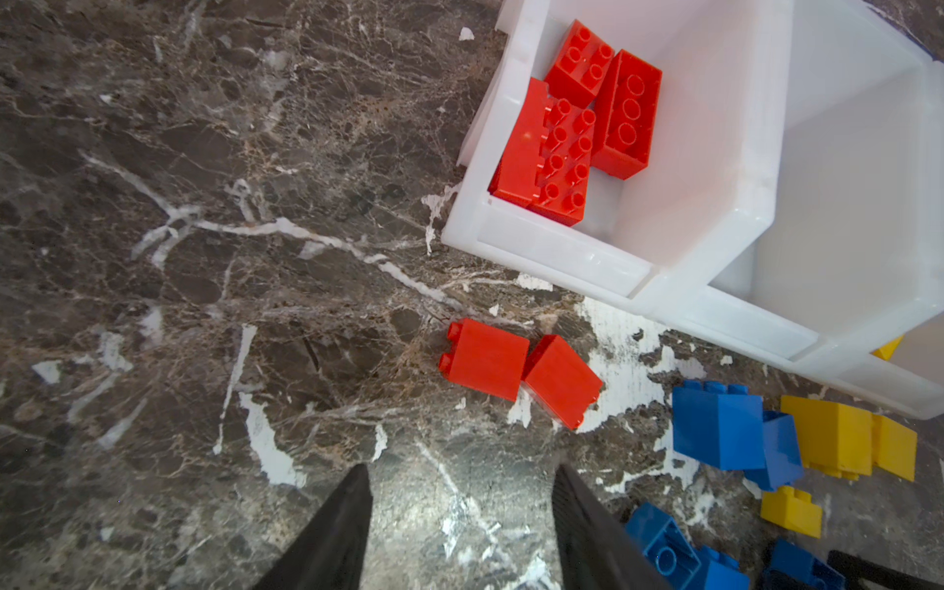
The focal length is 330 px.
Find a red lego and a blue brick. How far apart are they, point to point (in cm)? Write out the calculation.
Red lego: at (483, 363), depth ≈ 17.2 cm
Blue brick: at (781, 472), depth ≈ 21.6 cm
Gap in the image plane ≈ 21.1 cm
Depth gap = 21.6 − 17.2 = 4.4 cm
Total distance = √(gap in the image plane² + depth gap²) = √(21.1² + 4.4²) = 21.6 cm
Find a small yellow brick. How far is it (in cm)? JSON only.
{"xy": [788, 507], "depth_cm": 21.6}
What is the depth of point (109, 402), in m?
0.144
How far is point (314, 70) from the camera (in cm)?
18.1
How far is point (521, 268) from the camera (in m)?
0.168
